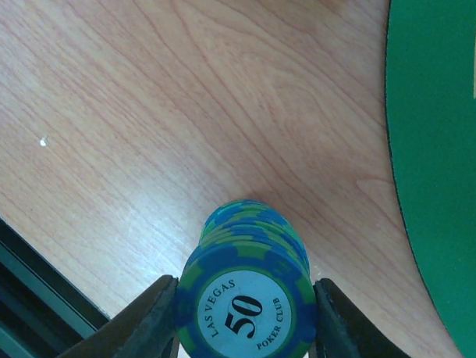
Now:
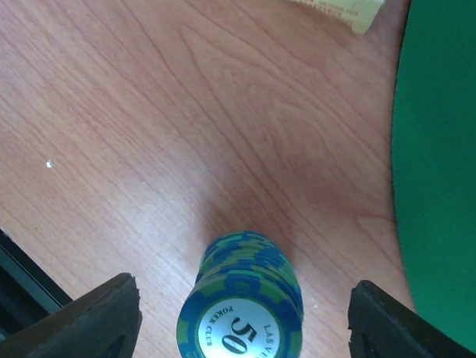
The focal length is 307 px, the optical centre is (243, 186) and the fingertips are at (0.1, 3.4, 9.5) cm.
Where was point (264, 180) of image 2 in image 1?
[261, 148]
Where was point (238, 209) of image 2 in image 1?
[237, 178]
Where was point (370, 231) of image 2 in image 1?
[369, 194]
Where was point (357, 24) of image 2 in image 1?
out of view
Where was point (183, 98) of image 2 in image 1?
[178, 69]
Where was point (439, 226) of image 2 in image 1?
[437, 183]
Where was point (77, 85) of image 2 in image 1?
[70, 61]
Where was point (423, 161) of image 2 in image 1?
[417, 119]
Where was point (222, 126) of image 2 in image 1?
[217, 95]
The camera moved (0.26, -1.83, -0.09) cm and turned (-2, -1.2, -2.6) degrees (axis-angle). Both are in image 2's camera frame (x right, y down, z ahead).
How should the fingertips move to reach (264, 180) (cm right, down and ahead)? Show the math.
In image 1: (261, 148)
Lens distortion: small
Corrected for the turn = (261, 148) rotated by (2, 1.2, 2.6) degrees = (270, 138)
Parallax in y = 138 - 180 = -42 px
Pixels from centre = 138 - 186 = -48 px
Depth = (focal length * move down - pixels from centre * move ahead) / parallax = (307 * (-1.83) - (-48) * (-0.09)) / (-42) = (-561.81 - 4.32) / (-42) = -566.13 / (-42) = 13.5 cm
Right of the camera = (x - centre x) * depth / focal length = (264 - 243) * 13.5 / 307 = 0.9 cm
Down from the camera = (y - centre y) * depth / focal length = (180 - 186) * 13.5 / 307 = -0.3 cm
Offset = (right, down, depth) - fingertips = (0.9, -0.3, 13.5) - (0.1, 3.4, 9.5) = (0.8, -3.7, 4.0) cm
Between the fingers? no
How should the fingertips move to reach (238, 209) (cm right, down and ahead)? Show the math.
In image 1: (237, 178)
Lens distortion: small
Corrected for the turn = (237, 178) rotated by (2, 1.2, 2.6) degrees = (244, 167)
Parallax in y = 167 - 209 = -42 px
Pixels from centre = 167 - 186 = -19 px
Depth = (focal length * move down - pixels from centre * move ahead) / parallax = (307 * (-1.83) - (-19) * (-0.09)) / (-42) = (-561.81 - 1.71) / (-42) = -563.52 / (-42) = 13.4 cm
Right of the camera = (x - centre x) * depth / focal length = (238 - 243) * 13.4 / 307 = -0.2 cm
Down from the camera = (y - centre y) * depth / focal length = (209 - 186) * 13.4 / 307 = 1.0 cm
Offset = (right, down, depth) - fingertips = (-0.2, 1.0, 13.4) - (0.1, 3.4, 9.5) = (-0.3, -2.4, 3.9) cm
Between the fingers? no
